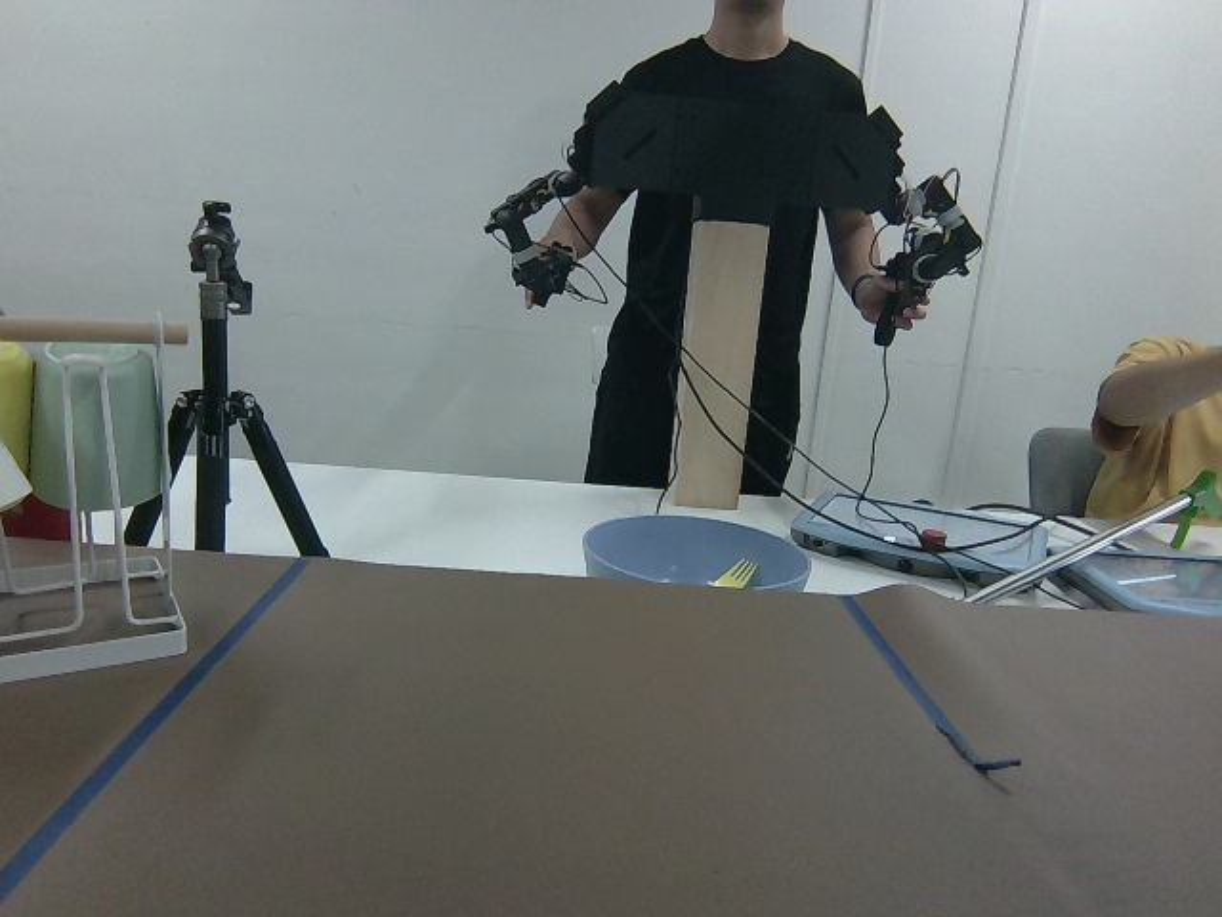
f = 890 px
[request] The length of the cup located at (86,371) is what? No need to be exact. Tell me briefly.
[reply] I'd guess 0.09 metres.
